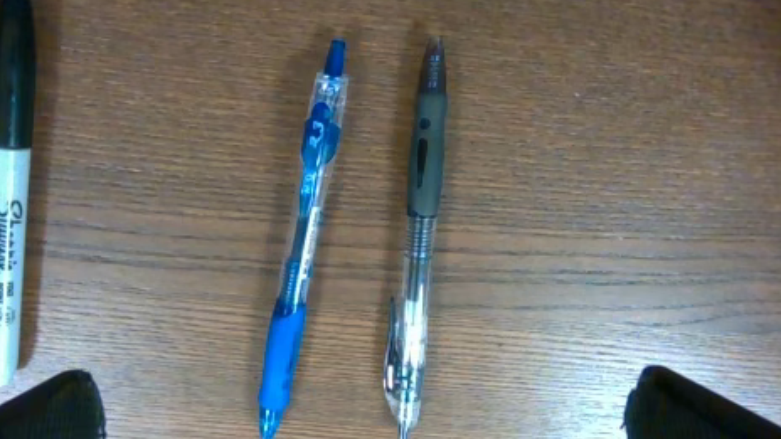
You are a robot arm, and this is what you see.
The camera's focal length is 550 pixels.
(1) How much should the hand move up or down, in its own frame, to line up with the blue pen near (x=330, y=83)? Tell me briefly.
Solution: The gripper should go 3.1 cm up.
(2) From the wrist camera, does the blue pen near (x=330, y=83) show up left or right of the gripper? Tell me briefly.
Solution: The blue pen near (x=330, y=83)? left.
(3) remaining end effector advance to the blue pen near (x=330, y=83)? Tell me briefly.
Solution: About 9.9 cm.
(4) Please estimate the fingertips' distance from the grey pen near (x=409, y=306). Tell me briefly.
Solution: About 9.6 cm straight-line.
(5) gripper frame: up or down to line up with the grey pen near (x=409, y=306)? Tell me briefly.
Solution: The gripper should go down.
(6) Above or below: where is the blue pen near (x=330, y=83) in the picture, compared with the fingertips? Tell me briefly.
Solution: In the picture, the blue pen near (x=330, y=83) is above the fingertips.
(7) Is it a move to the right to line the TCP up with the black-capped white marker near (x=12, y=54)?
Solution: No.
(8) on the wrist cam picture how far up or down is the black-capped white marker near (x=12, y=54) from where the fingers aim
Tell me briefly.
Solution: Moving 4.1 cm up aligns it.
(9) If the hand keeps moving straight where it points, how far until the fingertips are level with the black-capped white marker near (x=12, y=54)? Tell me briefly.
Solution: Something like 9.7 cm.
